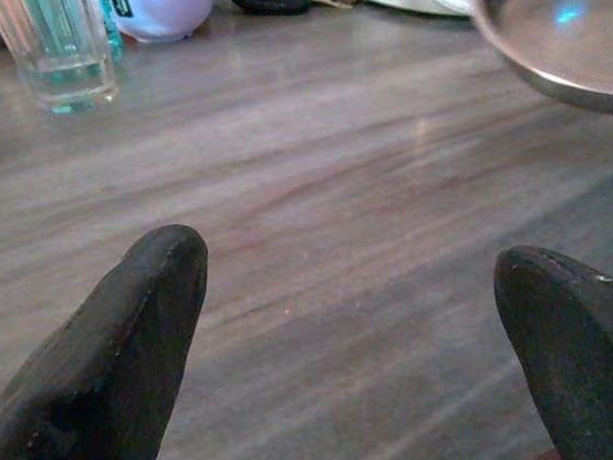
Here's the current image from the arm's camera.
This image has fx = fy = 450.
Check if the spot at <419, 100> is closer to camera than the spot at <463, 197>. No.
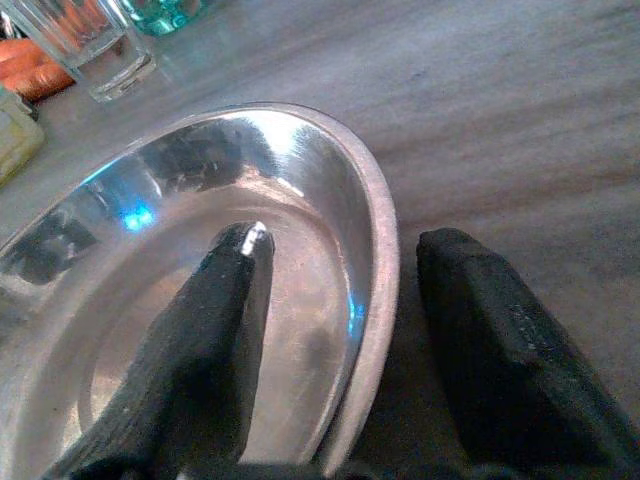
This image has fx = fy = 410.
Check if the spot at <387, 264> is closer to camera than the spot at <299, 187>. Yes.
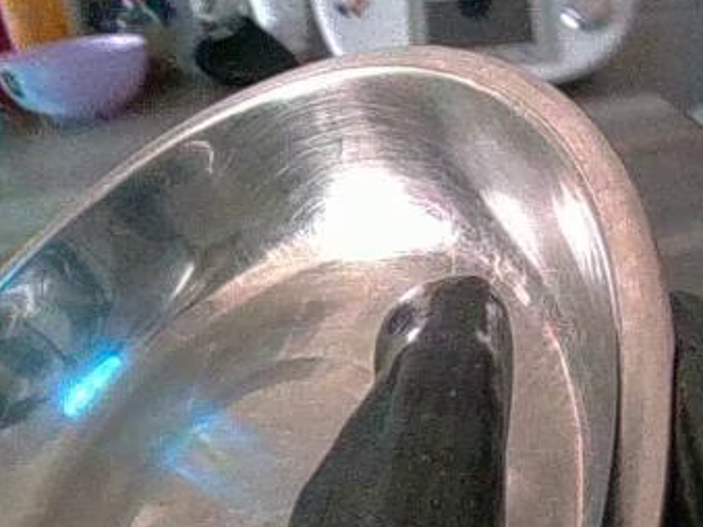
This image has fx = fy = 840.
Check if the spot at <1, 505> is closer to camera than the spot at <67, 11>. Yes.
